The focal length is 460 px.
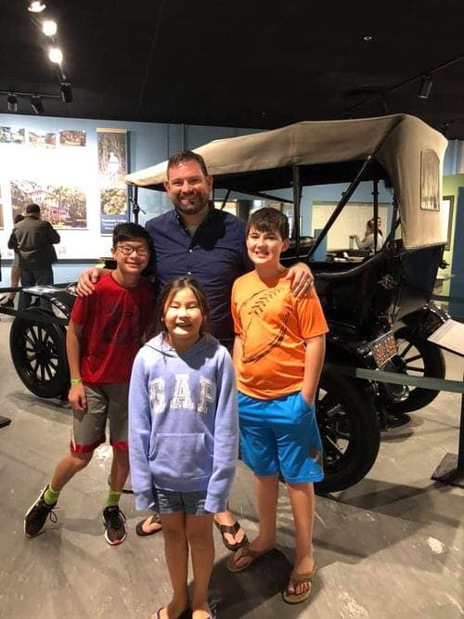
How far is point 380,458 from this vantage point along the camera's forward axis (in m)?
3.17

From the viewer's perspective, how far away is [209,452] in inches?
62.2

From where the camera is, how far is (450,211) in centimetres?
827

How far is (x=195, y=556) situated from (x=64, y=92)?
22.4 ft

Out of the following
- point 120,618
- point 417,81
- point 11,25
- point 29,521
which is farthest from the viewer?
point 417,81

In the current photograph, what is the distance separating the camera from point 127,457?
2244mm

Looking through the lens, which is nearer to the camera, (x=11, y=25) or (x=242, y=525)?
(x=242, y=525)

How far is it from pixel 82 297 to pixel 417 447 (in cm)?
258

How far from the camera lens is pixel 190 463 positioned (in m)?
1.56

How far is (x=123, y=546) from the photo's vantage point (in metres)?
2.25

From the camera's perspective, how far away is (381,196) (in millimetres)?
9438

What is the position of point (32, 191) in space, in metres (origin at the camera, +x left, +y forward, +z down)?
(3.72, 8.65, -2.19)

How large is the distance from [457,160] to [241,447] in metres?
10.7

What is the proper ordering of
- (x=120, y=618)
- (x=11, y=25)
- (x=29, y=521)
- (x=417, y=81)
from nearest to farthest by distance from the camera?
(x=120, y=618) → (x=29, y=521) → (x=11, y=25) → (x=417, y=81)

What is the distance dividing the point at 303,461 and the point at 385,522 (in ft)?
3.15

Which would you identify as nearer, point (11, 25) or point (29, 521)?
point (29, 521)

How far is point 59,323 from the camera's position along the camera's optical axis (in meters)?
3.77

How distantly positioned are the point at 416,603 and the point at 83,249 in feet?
27.3

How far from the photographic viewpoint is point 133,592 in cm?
197

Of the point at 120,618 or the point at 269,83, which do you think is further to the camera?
the point at 269,83

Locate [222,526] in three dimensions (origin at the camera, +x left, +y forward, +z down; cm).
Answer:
(5, 233, 109)

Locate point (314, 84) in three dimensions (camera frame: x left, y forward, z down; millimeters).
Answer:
(-1214, 6863, -3319)

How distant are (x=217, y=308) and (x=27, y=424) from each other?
7.79 feet
